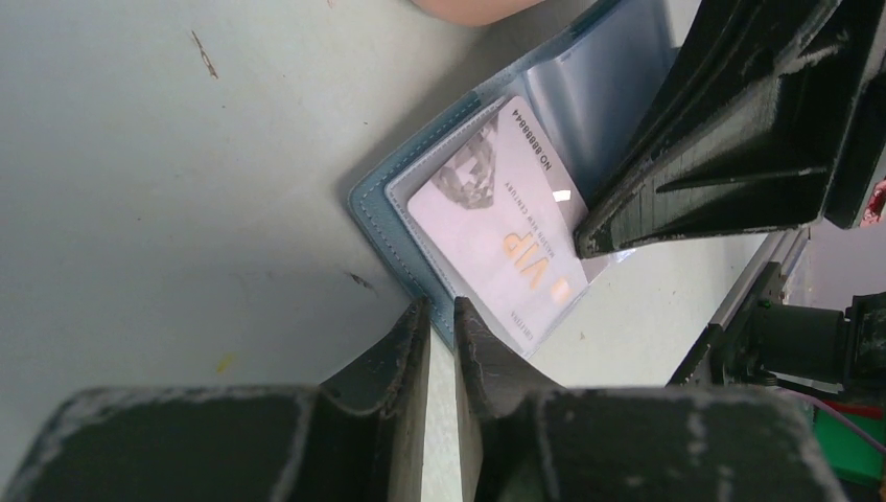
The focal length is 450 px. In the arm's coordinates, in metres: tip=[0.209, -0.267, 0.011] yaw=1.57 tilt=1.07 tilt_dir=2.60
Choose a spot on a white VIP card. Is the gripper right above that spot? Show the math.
White VIP card: at (496, 208)
Spot straight below the gripper: (425, 304)
Error right in the image ≈ 0.020 m
Error up in the image ≈ 0.033 m
Image right, in the arm's axes = (cos(yaw), sin(yaw)) = (cos(1.57), sin(1.57)) = (0.001, 1.000)
Image up, in the arm's axes = (-sin(yaw), cos(yaw)) = (-1.000, 0.001)
Move = error right × image right + error up × image up = 0.020 × (0.001, 1.000) + 0.033 × (-1.000, 0.001) = (-0.033, 0.020) m
New position = tip + move = (0.209, -0.267) + (-0.033, 0.020) = (0.176, -0.247) m
Distance to move = √((-0.033)² + 0.020²) = 0.039 m
Lined up (within 0.02 m)? 0.039 ≥ 0.02, so no
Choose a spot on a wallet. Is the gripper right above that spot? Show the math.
Wallet: at (588, 77)
Spot straight below the gripper: (425, 304)
Error right in the image ≈ 0.058 m
Error up in the image ≈ 0.084 m
Image right, in the arm's axes = (cos(yaw), sin(yaw)) = (cos(1.57), sin(1.57)) = (0.001, 1.000)
Image up, in the arm's axes = (-sin(yaw), cos(yaw)) = (-1.000, 0.001)
Move = error right × image right + error up × image up = 0.058 × (0.001, 1.000) + 0.084 × (-1.000, 0.001) = (-0.084, 0.058) m
New position = tip + move = (0.209, -0.267) + (-0.084, 0.058) = (0.125, -0.209) m
Distance to move = √((-0.084)² + 0.058²) = 0.102 m
Lined up (within 0.02 m)? 0.102 ≥ 0.02, so no
